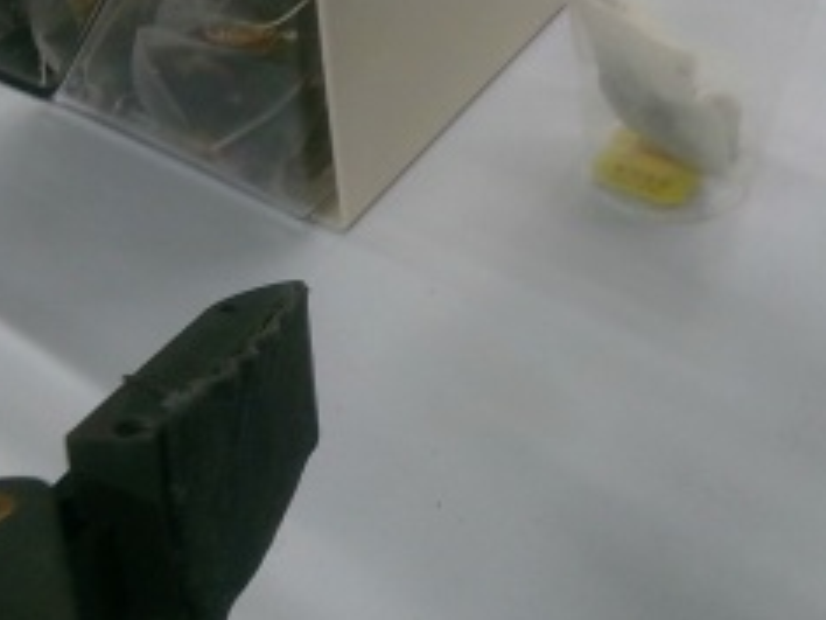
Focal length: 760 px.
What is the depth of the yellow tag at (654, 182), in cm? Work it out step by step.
Real size ≈ 2.6 cm
Opposite edges: (602, 150), (685, 202)
Apparent size = √((685 − 602)² + (202 − 150)²) = 98 px
Depth = focal length × real size ÷ apparent size = 760 × 2.6 ÷ 98 = 20.2 cm
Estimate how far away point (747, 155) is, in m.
0.193
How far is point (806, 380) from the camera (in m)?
0.179
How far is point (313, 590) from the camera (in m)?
0.155
